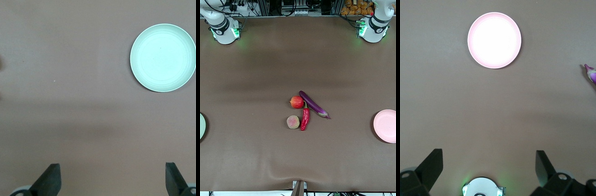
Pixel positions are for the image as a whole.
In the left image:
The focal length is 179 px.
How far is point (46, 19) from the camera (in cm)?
60.7
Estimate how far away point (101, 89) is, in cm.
63.2
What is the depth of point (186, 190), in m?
0.11
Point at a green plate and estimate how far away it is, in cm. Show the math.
Position in the image: (163, 57)
Endpoints: (163, 23), (163, 92)
Apparent size = 92 - 23 = 69 px
Physical size ~ 22.4 cm
Distance = focal length * physical size / apparent size = 179 * 22.4 / 69 = 58.1 cm
